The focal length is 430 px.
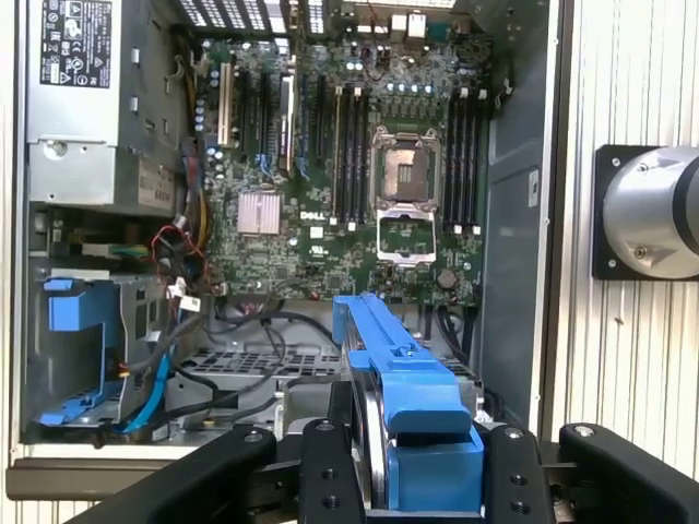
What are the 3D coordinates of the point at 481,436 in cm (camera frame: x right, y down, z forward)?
(3.1, 4.2, 10.3)

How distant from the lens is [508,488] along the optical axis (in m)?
0.08

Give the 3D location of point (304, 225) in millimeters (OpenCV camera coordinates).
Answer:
(-52, -43, 470)

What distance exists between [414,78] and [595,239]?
285 mm

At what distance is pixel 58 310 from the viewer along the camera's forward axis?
32.7 cm

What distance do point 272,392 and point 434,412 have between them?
31.9 centimetres

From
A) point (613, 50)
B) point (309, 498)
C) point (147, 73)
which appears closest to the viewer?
point (309, 498)

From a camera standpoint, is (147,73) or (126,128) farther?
(147,73)

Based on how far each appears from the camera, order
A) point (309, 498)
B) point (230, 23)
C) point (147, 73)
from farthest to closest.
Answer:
point (230, 23) > point (147, 73) > point (309, 498)

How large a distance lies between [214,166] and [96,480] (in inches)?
12.09

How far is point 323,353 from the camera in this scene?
0.48 meters

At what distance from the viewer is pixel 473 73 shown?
46.6 centimetres

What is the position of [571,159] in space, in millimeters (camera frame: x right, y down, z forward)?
(262, -125, 506)

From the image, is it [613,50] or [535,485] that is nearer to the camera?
[535,485]

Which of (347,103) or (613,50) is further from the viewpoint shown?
(613,50)

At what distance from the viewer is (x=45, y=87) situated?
1.025ft

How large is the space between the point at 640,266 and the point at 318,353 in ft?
1.25

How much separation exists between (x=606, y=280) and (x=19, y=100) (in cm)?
59.7

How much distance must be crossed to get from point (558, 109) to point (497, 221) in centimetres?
13.9

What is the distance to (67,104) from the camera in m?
0.31

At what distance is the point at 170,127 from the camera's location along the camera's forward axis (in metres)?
0.41

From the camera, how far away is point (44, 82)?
31.2 cm

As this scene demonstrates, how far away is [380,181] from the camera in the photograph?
0.47 meters
